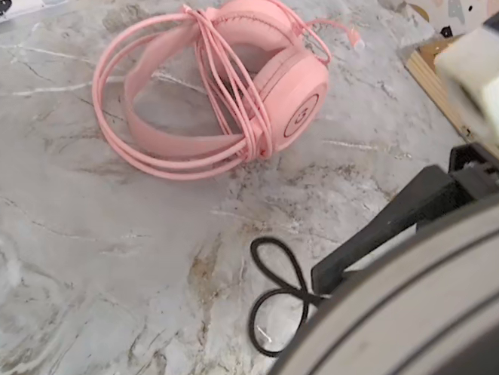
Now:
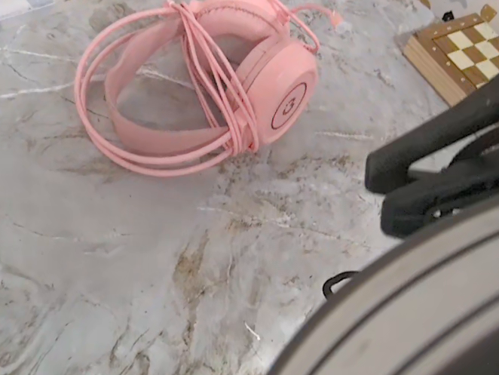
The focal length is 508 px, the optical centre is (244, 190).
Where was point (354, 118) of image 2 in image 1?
[359, 128]
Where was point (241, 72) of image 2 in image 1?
[259, 82]
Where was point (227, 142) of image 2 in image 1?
[241, 149]
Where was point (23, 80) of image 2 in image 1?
[39, 78]
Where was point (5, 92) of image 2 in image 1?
[22, 90]
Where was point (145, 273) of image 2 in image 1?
[161, 274]
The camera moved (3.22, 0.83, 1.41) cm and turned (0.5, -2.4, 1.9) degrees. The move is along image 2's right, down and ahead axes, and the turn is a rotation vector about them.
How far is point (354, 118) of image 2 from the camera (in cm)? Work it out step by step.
Same point in image 1: (359, 128)
Lens distortion: small
Corrected for the turn = (359, 128) rotated by (-0.5, 2.4, -1.9) degrees = (379, 128)
Parallax in x = 379 − 354 = 25 px
Pixels from centre = 379 − 244 = 135 px
Depth = (focal length × move right − pixels from centre × move ahead) / parallax = (508 × 3.22 − 135 × 1.41) / 25 = (1635.76 − 190.35) / 25 = 1445.41 / 25 = 57.8 cm
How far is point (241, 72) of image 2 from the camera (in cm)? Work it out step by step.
Same point in image 1: (259, 82)
Lens distortion: small, but non-square pixels can throw off triangulation
Estimated depth ≈ 45.4 cm
